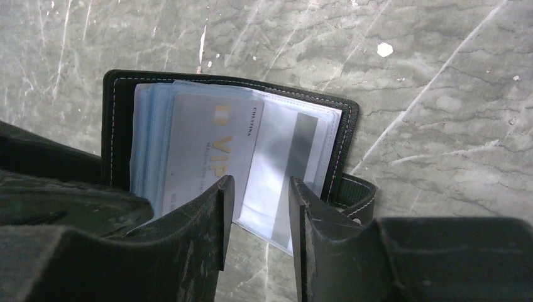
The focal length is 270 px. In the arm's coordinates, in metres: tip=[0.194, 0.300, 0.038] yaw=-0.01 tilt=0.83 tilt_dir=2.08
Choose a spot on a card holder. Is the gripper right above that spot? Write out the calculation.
Card holder: at (349, 192)
Where the gripper would land: (281, 173)
Error right in the picture ≈ 0.041 m
Error up in the picture ≈ -0.007 m
Picture right, in the arm's axes = (cos(yaw), sin(yaw)) = (cos(-0.01), sin(-0.01)) = (1.000, -0.010)
Picture up, in the arm's axes = (-sin(yaw), cos(yaw)) = (0.010, 1.000)
Move = error right · picture right + error up · picture up = 0.041 · (1.000, -0.010) + (-0.007) · (0.010, 1.000) = (0.041, -0.007) m
Goal = tip + move = (0.194, 0.300) + (0.041, -0.007) = (0.235, 0.293) m
Length of the move = √(0.041² + (-0.007)²) = 0.042 m
Lined up (within 0.02 m)? 0.042 ≥ 0.02, so no
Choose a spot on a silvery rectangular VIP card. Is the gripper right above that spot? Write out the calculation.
Silvery rectangular VIP card: at (215, 121)
Where the gripper would land: (281, 173)
Error right in the picture ≈ -0.022 m
Error up in the picture ≈ 0.034 m
Picture right, in the arm's axes = (cos(yaw), sin(yaw)) = (cos(-0.01), sin(-0.01)) = (1.000, -0.010)
Picture up, in the arm's axes = (-sin(yaw), cos(yaw)) = (0.010, 1.000)
Move = error right · picture right + error up · picture up = -0.022 · (1.000, -0.010) + 0.034 · (0.010, 1.000) = (-0.022, 0.034) m
Goal = tip + move = (0.194, 0.300) + (-0.022, 0.034) = (0.172, 0.334) m
Length of the move = √((-0.022)² + 0.034²) = 0.040 m
Lined up (within 0.02 m)? 0.040 ≥ 0.02, so no
